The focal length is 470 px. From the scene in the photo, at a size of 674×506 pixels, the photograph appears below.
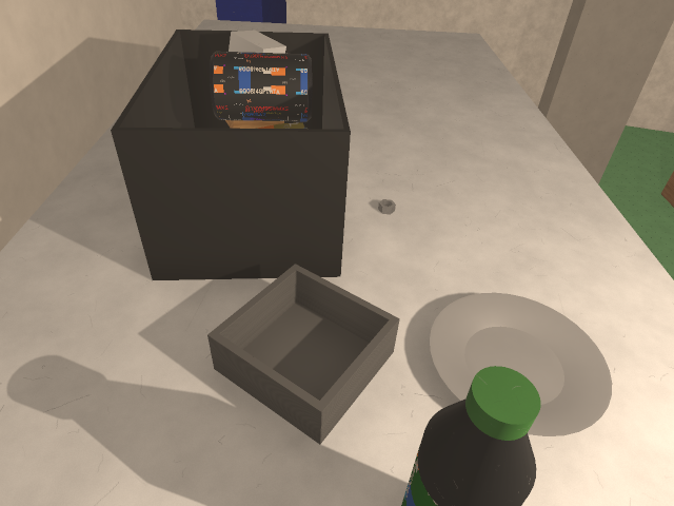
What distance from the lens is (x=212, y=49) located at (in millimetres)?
636

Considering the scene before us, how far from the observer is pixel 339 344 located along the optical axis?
17.40 inches

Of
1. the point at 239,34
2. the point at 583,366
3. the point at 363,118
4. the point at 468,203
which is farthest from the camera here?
the point at 363,118

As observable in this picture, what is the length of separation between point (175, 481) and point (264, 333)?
0.479ft

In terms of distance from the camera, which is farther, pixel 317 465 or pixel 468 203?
pixel 468 203

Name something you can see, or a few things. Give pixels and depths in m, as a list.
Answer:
- plate (528, 351): 0.444 m
- can (260, 86): 0.511 m
- bottle (479, 446): 0.216 m
- tray (304, 349): 0.435 m

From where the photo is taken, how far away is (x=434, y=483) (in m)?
0.234

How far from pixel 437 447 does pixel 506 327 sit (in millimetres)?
261

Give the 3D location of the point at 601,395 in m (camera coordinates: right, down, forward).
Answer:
(0.222, 0.119, 0.396)

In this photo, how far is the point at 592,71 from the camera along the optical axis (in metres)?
2.087

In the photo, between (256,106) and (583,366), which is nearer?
(583,366)

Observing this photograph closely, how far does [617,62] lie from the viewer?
206.3 cm

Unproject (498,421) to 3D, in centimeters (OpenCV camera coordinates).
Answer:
(6.8, 7.1, 20.1)

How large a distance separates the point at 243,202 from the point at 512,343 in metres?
0.288

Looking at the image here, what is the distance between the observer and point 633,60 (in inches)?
80.98

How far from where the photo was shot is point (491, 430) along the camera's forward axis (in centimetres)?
20.6

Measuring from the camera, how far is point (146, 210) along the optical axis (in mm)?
444

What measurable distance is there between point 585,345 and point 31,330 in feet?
1.692
